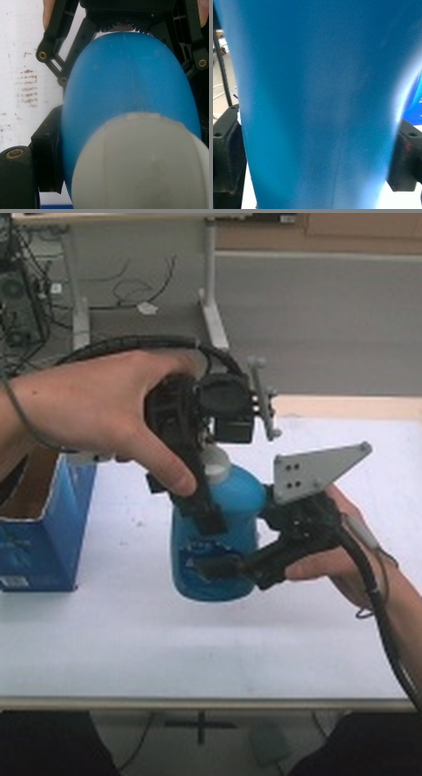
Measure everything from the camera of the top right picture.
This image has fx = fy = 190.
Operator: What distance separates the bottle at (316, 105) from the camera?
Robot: Looks like 4.5 cm.
